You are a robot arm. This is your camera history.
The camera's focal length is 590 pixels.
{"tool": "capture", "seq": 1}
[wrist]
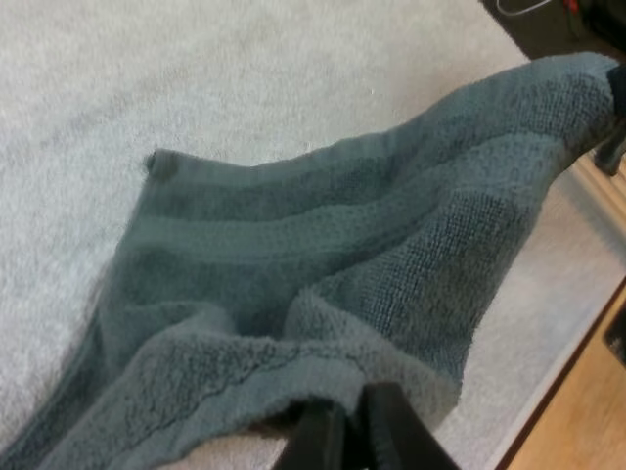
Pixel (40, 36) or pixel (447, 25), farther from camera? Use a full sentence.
Between pixel (40, 36) and pixel (447, 25), the object deeper in the scene is pixel (447, 25).
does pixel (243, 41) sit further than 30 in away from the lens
no
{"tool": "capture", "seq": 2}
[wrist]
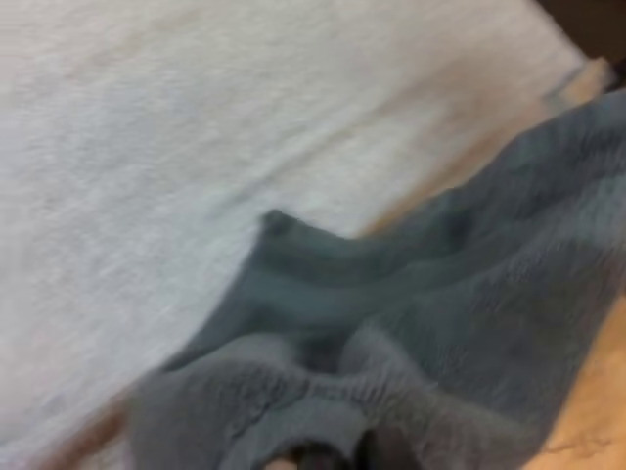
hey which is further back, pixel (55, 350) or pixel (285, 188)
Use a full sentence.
Checking pixel (55, 350) against pixel (285, 188), the farther from the camera turns out to be pixel (285, 188).
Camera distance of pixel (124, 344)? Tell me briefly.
The distance between the lens and pixel (124, 344) is 13.5 in.
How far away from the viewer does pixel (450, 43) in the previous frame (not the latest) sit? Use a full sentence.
Relative to the camera, pixel (450, 43) in the previous frame (not the latest) sits at a depth of 20.8 in.
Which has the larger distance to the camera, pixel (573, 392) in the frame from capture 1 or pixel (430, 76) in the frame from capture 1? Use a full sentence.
Checking pixel (573, 392) in the frame from capture 1 against pixel (430, 76) in the frame from capture 1, the farther from the camera turns out to be pixel (430, 76) in the frame from capture 1.
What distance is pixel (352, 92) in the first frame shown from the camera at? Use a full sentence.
The estimated depth of pixel (352, 92) in the first frame shown from the camera is 17.9 in.
